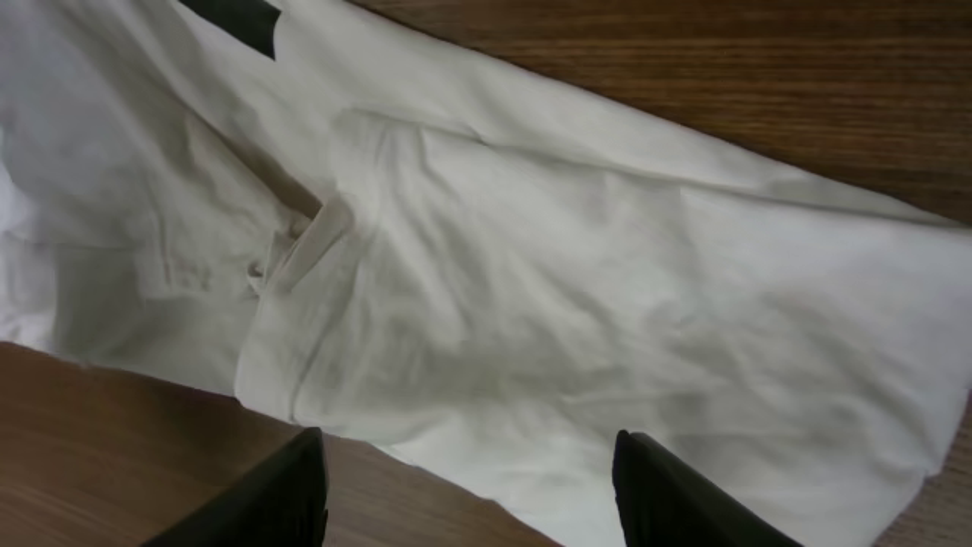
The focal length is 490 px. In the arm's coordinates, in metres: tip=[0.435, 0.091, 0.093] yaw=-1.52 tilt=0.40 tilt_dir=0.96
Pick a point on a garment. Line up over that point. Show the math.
Garment: at (609, 289)
Where the gripper would land: (566, 314)
Error right in the image: about 0.017 m
Error up in the image: about 0.012 m
Image right, in the arm's axes = (cos(yaw), sin(yaw)) = (cos(-1.52), sin(-1.52)) = (0.051, -0.999)
Image up, in the arm's axes = (-sin(yaw), cos(yaw)) = (0.999, 0.051)
Move = error right * image right + error up * image up = 0.017 * (0.051, -0.999) + 0.012 * (0.999, 0.051) = (0.013, -0.016) m
Target = tip + move = (0.435, 0.091) + (0.013, -0.016) = (0.448, 0.075) m
Distance to move = sqrt(0.013^2 + (-0.016)^2) = 0.021 m
Lined up to begin with (within 0.02 m)? 0.021 >= 0.02, so no
